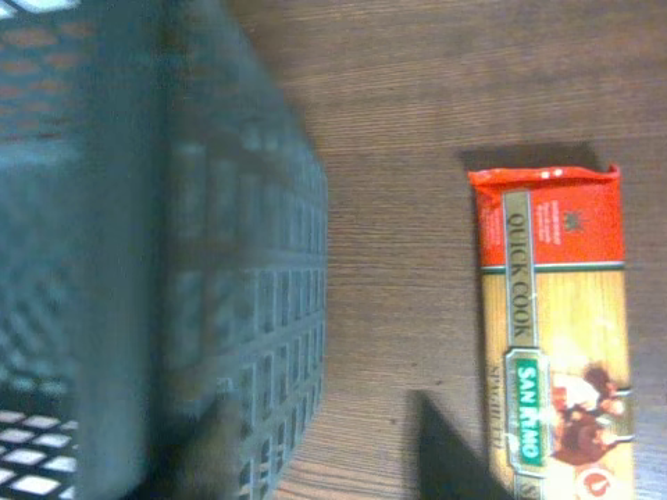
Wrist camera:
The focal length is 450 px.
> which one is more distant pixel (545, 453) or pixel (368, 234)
pixel (368, 234)
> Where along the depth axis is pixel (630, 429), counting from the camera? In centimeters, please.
27.5
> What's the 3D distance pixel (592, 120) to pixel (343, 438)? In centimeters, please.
29.1
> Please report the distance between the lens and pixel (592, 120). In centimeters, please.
31.1
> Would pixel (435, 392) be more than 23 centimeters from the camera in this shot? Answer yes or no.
yes
